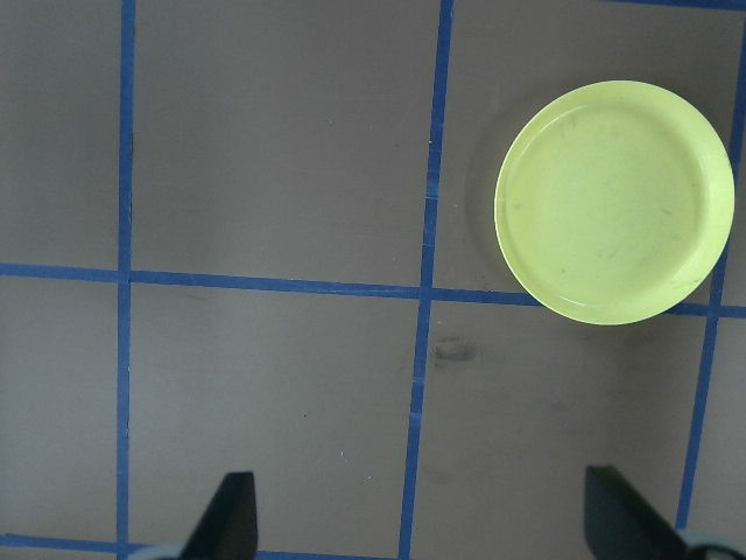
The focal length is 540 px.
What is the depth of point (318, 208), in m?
0.428
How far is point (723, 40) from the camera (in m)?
0.413
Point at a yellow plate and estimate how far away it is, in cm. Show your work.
Position in the image: (616, 202)
Edges: (614, 81), (614, 324)
Size in the image = 324 − 81 = 243 px
Real size ≈ 18.6 cm
Distance = focal length × real size / size in the image = 540 × 18.6 / 243 = 41.3 cm
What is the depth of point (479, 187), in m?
0.427
